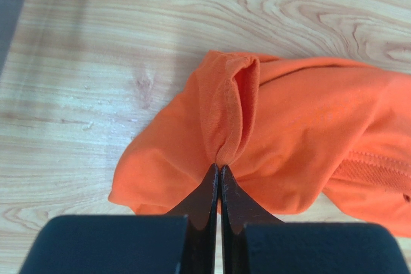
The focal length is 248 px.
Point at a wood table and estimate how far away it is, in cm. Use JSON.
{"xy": [88, 85], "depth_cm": 19.8}
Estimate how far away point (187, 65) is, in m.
0.210
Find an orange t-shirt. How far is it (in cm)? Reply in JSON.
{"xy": [306, 131], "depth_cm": 20.2}
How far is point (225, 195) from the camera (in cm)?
9.5
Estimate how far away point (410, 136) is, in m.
0.217
